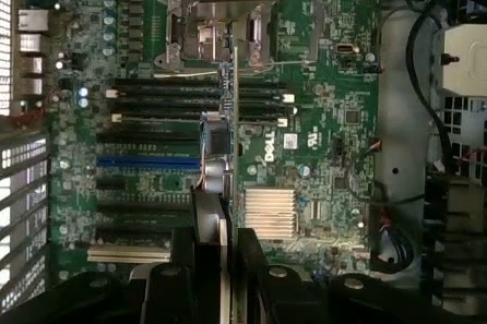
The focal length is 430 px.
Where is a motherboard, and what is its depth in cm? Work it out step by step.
Pixel: (142, 64)
Opposite edges: (46, 102), (377, 99)
Size in pixels = sqrt((377 - 46)^2 + (102 - 99)^2) = 331 px
True size ≈ 28.6 cm
Depth = focal length * true size / size in pixels = 430 * 28.6 / 331 = 37.2 cm
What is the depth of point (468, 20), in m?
0.318
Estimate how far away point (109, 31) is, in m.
0.371
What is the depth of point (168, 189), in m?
0.376
